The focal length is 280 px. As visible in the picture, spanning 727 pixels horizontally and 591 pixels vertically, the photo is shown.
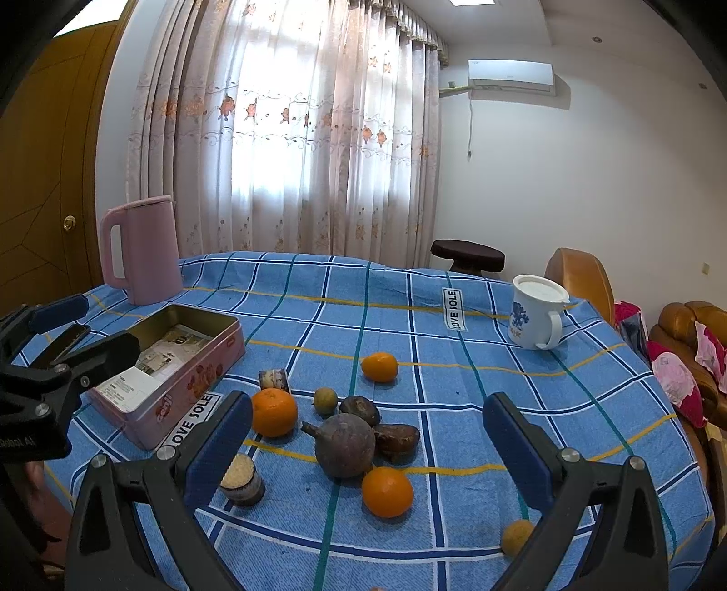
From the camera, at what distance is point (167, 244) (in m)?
0.457

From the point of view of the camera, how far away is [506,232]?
2198 mm

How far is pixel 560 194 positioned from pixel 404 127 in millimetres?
1414

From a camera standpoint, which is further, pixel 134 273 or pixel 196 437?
pixel 134 273

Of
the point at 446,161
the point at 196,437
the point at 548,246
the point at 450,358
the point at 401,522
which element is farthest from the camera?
the point at 446,161

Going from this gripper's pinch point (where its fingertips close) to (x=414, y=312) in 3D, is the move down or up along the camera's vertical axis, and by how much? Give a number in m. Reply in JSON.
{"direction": "up", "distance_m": 0.037}

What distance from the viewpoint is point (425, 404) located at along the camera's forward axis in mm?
277

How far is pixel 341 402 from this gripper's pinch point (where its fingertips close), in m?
0.159

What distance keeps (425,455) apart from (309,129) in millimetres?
1610

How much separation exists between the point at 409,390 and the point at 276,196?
1.305 meters

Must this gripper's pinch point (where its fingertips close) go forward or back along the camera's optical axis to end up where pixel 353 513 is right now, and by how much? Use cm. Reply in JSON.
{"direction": "forward", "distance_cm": 3.6}

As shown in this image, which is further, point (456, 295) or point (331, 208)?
point (331, 208)

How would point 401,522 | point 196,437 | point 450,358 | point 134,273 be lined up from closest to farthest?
point 196,437
point 401,522
point 450,358
point 134,273

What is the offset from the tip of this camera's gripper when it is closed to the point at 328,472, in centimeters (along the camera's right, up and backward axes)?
(-3.0, -8.4, -5.7)

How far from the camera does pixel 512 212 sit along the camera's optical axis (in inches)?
82.86

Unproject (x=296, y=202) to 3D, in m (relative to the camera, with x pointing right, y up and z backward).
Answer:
(-0.378, 0.601, -1.396)

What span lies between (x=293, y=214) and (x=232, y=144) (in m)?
0.525

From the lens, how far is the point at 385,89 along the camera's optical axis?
60.30 inches

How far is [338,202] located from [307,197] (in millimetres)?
200

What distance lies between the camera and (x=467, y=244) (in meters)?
2.219

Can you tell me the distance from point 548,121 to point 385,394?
8.717ft

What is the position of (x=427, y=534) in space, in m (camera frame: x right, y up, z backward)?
(0.043, -0.155, -0.147)

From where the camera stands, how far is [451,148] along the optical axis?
87.79 inches

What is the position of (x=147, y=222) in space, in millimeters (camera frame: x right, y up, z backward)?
(-428, 176, -400)

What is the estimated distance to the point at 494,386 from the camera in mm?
304

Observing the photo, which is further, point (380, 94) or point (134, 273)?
point (380, 94)

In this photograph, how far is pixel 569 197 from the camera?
1734 millimetres
